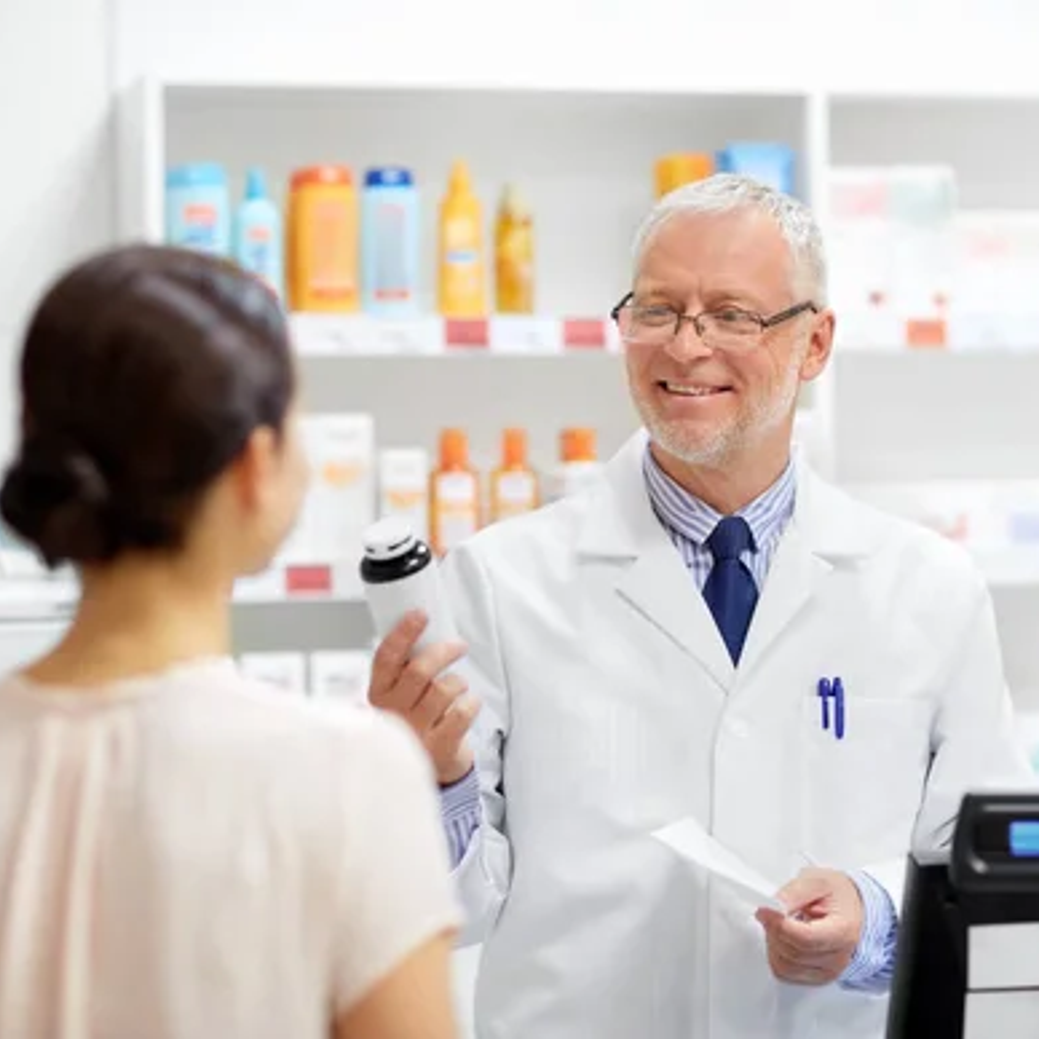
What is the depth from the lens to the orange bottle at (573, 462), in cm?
375.8
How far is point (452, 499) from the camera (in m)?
3.740
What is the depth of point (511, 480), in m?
3.770
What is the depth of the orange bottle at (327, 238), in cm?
371.9
